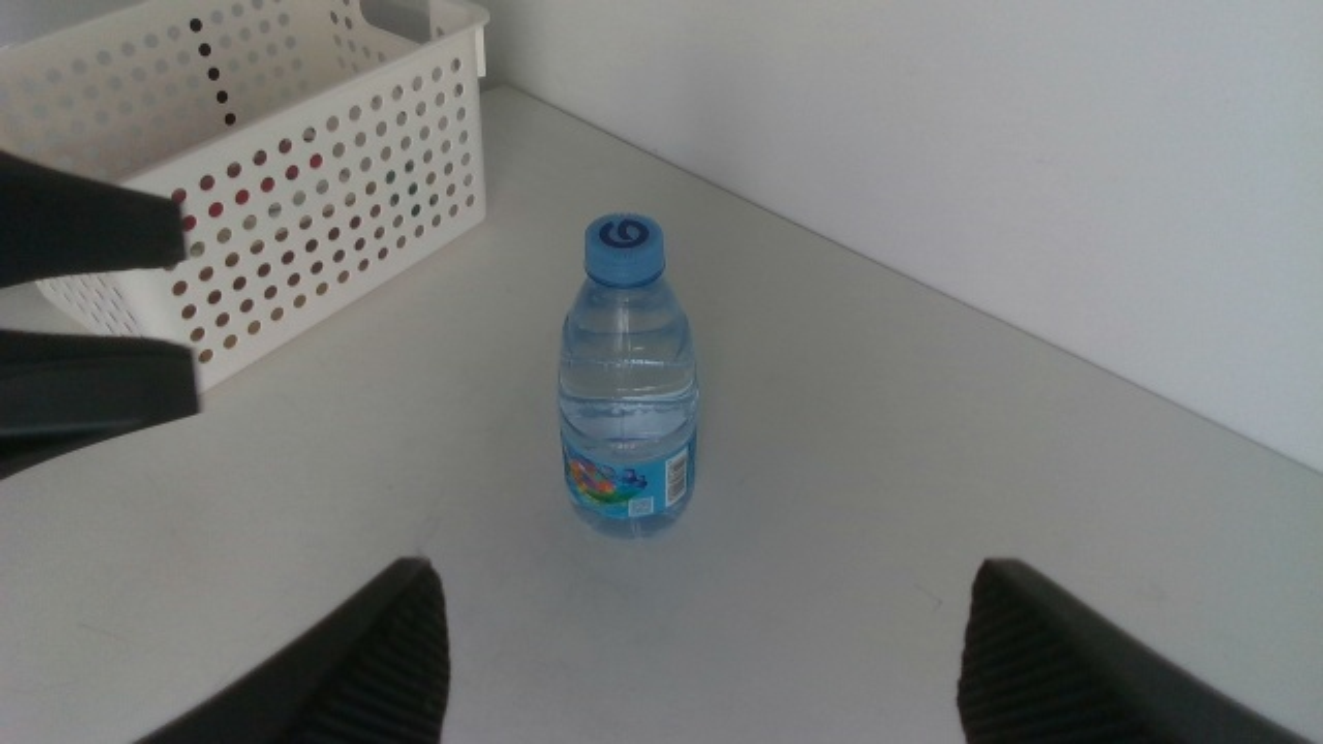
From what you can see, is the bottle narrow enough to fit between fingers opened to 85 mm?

Yep.

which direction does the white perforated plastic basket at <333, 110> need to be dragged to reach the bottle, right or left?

right

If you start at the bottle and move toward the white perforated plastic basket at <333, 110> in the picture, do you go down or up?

up

